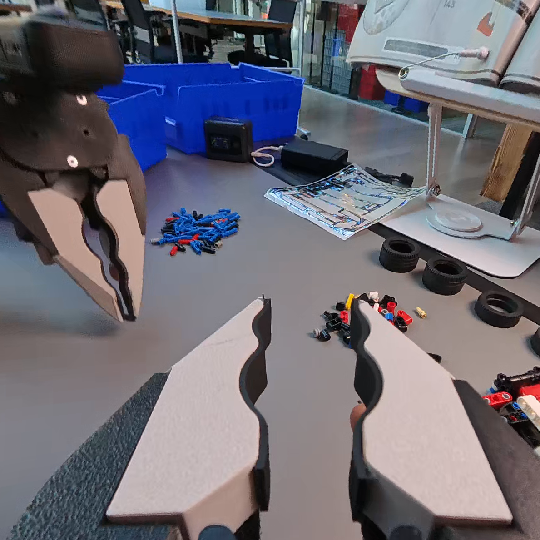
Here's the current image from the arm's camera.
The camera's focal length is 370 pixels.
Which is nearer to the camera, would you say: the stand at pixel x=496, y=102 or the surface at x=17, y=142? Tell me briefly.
The surface at x=17, y=142.
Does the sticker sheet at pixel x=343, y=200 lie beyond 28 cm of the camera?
yes
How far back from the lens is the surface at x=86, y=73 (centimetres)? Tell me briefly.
It's 21.7 cm away.
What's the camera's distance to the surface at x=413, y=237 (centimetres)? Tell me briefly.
46.3 cm from the camera.
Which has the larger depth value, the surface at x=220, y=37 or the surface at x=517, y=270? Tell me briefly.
That would be the surface at x=220, y=37.
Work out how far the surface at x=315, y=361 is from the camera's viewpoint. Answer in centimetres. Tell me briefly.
It's roughly 28.7 cm from the lens.
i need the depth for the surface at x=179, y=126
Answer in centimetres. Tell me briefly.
Looks like 68.4 cm.
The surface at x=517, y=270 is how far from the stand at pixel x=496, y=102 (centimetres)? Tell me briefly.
It's about 17.7 cm.
